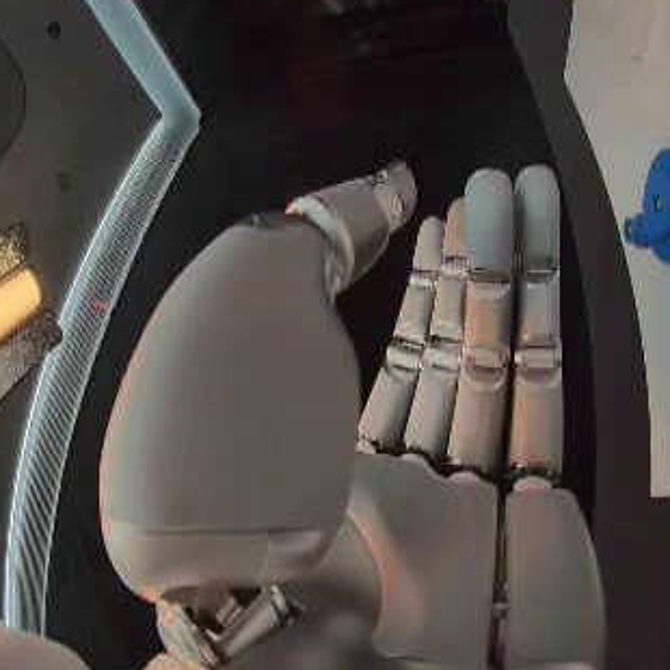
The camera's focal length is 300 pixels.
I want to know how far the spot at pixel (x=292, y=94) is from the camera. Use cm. I'd say 106.4 cm.
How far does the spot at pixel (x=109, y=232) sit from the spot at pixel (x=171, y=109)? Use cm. The distance is about 66.4 cm.
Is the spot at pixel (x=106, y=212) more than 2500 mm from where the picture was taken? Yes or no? No
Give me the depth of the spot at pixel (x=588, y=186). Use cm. I'd say 23.6 cm.
